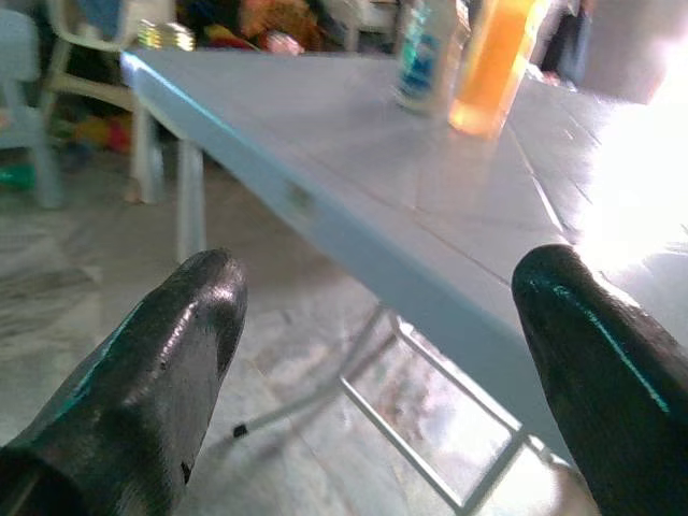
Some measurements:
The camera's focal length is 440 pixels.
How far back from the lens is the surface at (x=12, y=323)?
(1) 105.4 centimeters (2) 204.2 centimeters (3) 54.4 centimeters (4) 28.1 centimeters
1
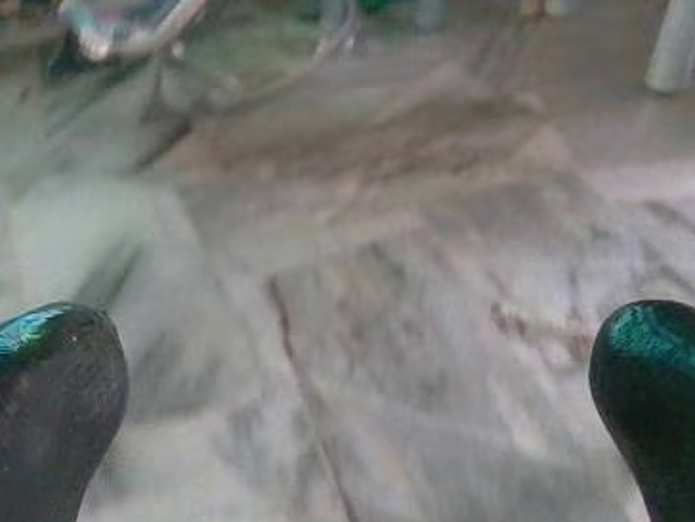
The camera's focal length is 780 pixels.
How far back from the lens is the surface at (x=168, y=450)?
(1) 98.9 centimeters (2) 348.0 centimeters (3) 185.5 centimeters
1
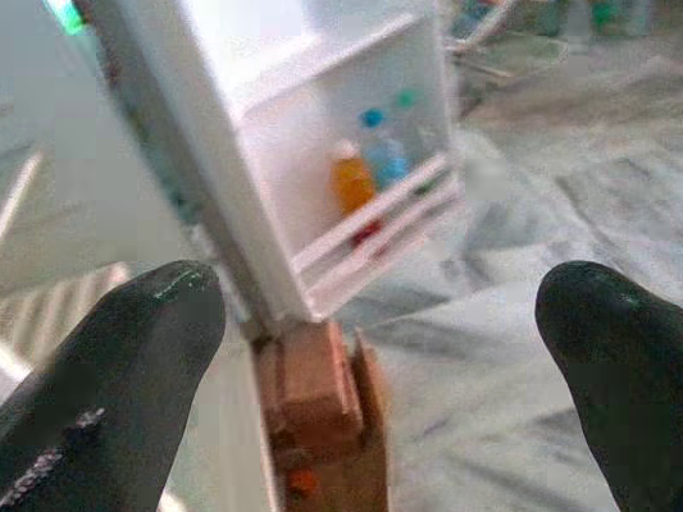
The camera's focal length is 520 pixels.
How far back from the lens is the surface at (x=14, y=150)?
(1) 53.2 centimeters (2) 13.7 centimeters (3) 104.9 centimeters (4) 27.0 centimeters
1
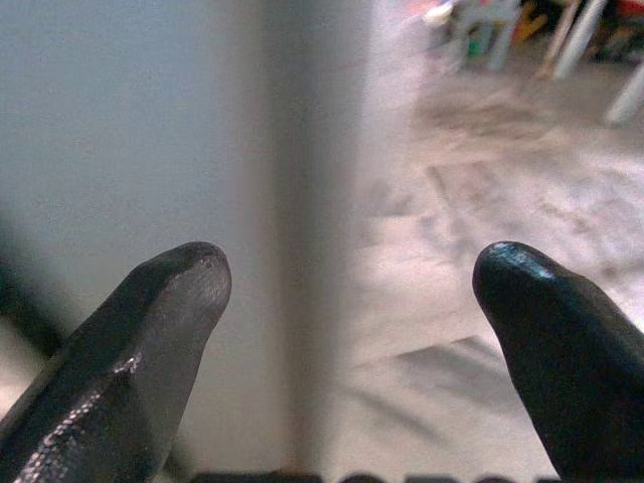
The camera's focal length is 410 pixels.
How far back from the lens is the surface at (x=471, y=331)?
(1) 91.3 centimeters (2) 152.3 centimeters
1
